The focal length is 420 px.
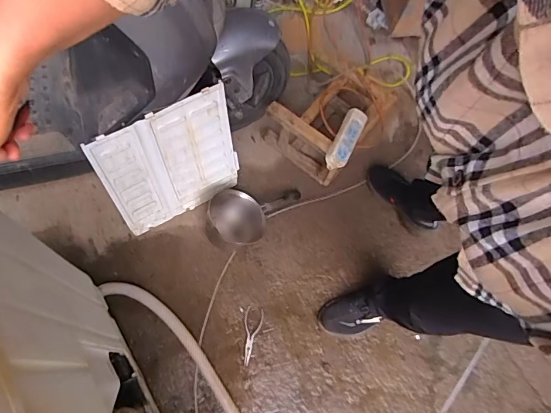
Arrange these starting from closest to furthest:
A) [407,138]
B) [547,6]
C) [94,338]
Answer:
1. [547,6]
2. [94,338]
3. [407,138]

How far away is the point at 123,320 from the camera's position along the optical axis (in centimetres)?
111.5

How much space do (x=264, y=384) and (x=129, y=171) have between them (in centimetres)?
65.5

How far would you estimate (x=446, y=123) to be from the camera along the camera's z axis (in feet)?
1.016

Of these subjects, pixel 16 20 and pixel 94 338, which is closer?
pixel 16 20

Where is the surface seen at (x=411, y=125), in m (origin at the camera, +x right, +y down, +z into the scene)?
(0.414, -0.256, 1.402)

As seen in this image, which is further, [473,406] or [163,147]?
[473,406]

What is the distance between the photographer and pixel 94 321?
800 millimetres

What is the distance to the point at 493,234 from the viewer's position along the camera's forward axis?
0.269 metres

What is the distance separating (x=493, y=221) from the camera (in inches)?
10.92

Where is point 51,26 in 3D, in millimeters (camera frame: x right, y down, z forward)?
(-149, -119, 263)

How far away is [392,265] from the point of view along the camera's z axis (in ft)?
4.137

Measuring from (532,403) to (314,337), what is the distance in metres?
0.563

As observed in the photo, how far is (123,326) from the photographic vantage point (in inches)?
43.73

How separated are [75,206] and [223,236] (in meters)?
0.463

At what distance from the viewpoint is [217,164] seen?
1.166m

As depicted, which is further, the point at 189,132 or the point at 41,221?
the point at 41,221

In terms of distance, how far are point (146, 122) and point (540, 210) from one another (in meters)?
0.812

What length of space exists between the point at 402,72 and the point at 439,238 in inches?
21.65

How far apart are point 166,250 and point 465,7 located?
3.471ft

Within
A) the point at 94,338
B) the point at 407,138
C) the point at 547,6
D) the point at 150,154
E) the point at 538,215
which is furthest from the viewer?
the point at 407,138

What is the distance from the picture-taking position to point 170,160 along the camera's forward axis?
3.444ft

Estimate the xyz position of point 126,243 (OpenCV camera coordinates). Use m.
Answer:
(-0.440, 0.108, 1.183)
